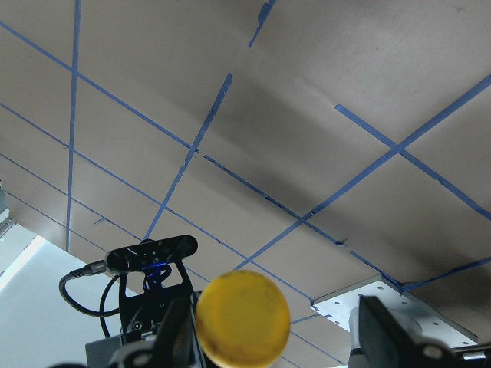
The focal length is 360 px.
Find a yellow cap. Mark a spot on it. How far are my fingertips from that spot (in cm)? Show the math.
Where the fingertips would meet: at (273, 312), depth ≈ 16.0 cm
Yellow cap: at (242, 313), depth ≈ 14.2 cm
Ahead = object depth - fingertip depth = 14.2 - 16.0 = -1.8 cm
Right of the fingertips ≈ -1.3 cm
Down from the fingertips ≈ -0.6 cm
Straight-line distance = √(ahead² + right² + down²) = √((-1.8)² + (-1.3)² + (-0.6)²) = 2.3 cm
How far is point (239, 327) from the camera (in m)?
0.139
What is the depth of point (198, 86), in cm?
53.4
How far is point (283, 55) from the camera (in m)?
0.446
